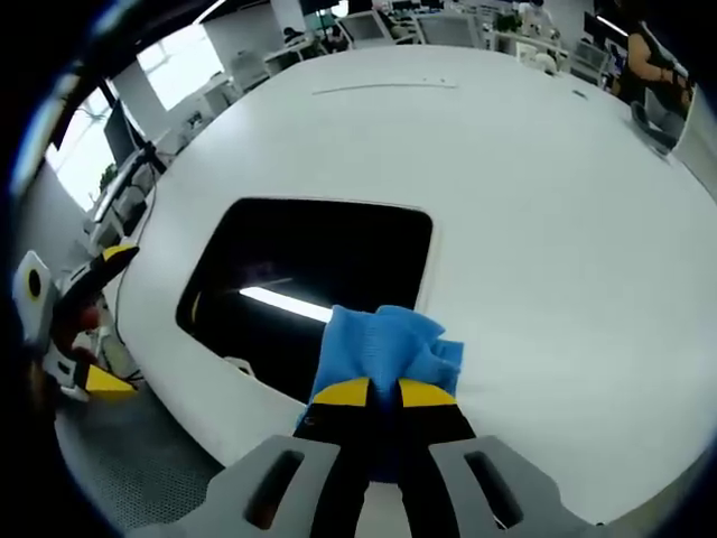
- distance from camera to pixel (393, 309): 13 cm
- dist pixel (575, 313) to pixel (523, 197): 11 cm
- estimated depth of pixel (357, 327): 12 cm
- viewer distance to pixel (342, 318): 13 cm
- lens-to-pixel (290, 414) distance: 13 cm
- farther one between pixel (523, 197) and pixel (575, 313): Pixel (523, 197)
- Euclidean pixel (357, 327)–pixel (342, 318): 1 cm
